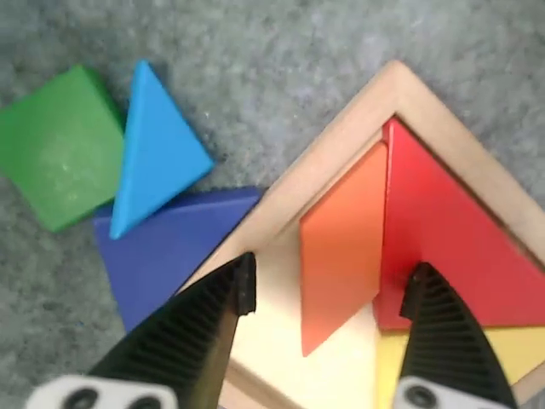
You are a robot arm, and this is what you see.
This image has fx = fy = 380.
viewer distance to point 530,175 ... 12.1 cm
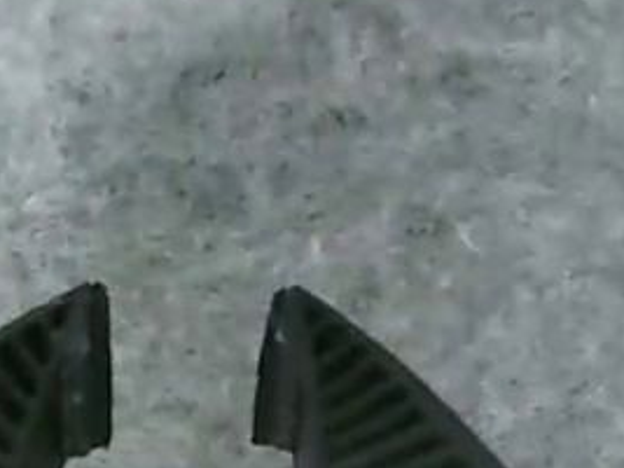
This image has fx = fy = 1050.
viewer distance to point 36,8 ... 13.1 cm
